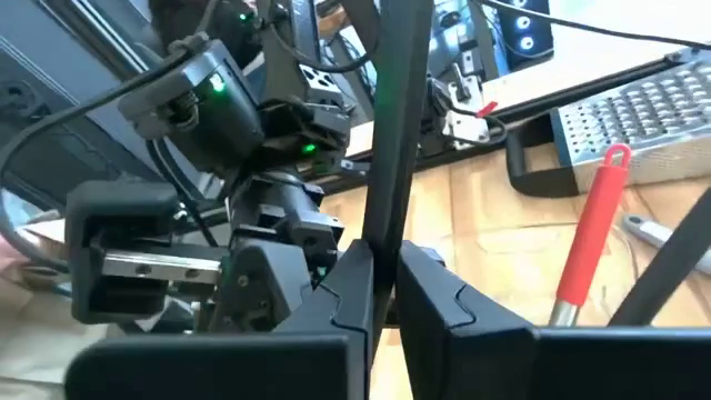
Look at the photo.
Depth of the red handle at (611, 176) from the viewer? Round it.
28 cm
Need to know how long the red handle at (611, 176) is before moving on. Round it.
13 cm
